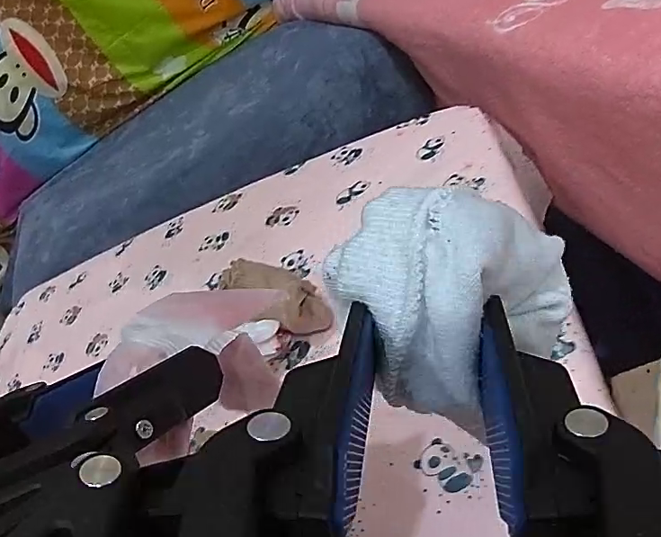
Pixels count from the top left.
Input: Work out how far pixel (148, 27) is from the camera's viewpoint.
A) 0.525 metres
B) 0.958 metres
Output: B) 0.958 metres
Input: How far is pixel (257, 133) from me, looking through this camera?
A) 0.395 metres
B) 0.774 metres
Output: B) 0.774 metres
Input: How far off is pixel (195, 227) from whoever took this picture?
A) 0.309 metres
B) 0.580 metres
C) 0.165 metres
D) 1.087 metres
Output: B) 0.580 metres
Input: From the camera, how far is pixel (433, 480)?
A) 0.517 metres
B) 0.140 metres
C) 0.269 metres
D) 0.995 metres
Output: C) 0.269 metres
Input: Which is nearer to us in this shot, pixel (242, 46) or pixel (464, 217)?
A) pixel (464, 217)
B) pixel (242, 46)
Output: A) pixel (464, 217)
